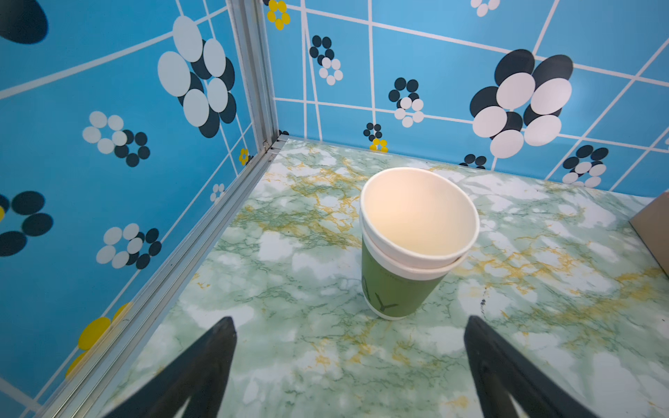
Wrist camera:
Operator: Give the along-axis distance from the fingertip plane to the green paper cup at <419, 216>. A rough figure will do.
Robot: Approximately 13cm.
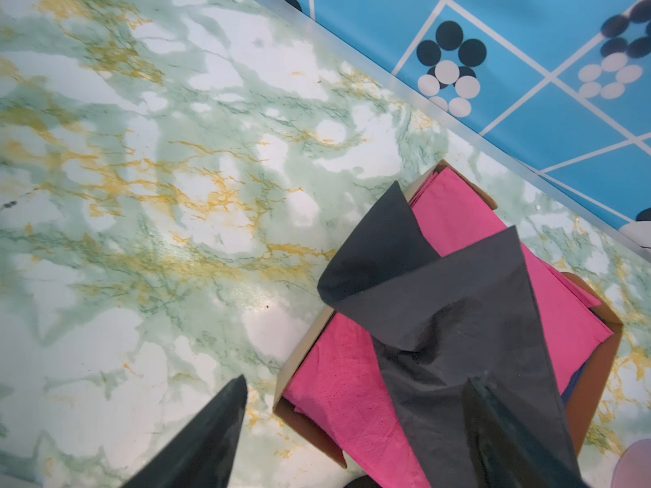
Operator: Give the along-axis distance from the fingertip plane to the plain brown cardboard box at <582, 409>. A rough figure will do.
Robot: Approximately 8cm.
